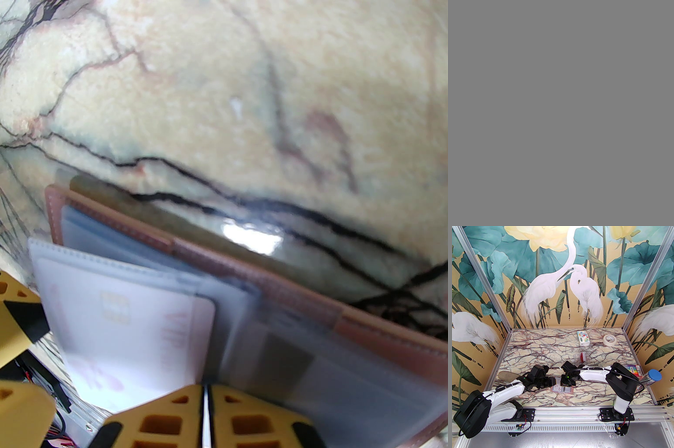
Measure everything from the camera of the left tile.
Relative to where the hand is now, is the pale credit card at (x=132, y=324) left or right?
Left.
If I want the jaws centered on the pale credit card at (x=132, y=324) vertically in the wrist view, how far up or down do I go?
Up: 25 mm.
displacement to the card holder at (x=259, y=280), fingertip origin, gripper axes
Right: 9 mm, up: 44 mm, back: 5 mm.
